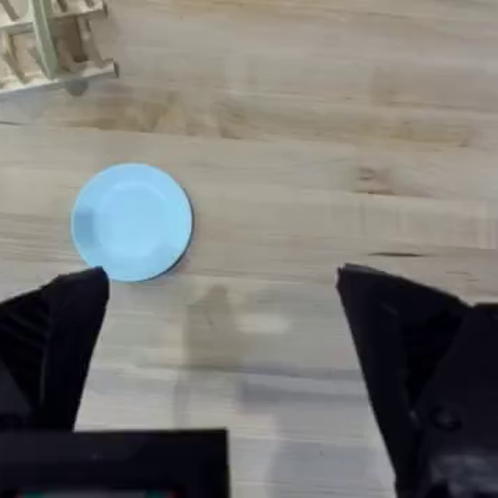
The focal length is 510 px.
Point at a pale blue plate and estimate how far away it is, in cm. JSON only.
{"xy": [132, 220], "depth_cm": 48.4}
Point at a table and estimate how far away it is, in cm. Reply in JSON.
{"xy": [435, 152], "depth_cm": 49.9}
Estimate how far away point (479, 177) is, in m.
0.50
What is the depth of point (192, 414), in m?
0.46
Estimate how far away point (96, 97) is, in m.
0.51
